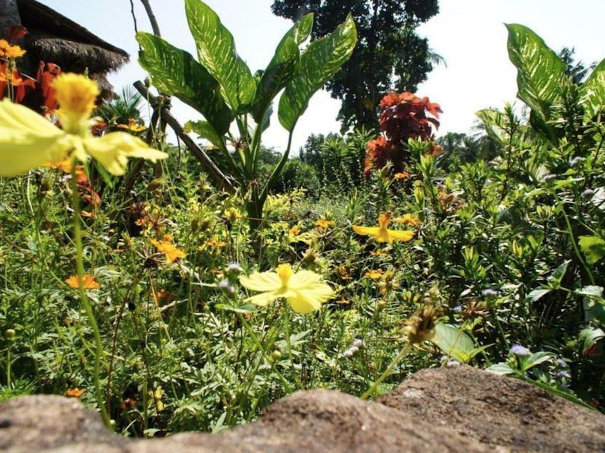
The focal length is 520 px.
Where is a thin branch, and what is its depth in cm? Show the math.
Position in the image: (187, 140)
Edge pixels: (135, 81), (231, 189)
Span in pixels = sqrt((231 - 135)^2 + (189 - 81)^2) = 144 px
Actual span ≈ 46.3 cm
Depth = focal length * actual span / span in pixels = 520 * 46.3 / 144 = 167.2 cm
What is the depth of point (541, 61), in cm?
161.8
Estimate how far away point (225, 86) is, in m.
2.166
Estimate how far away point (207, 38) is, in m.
2.094
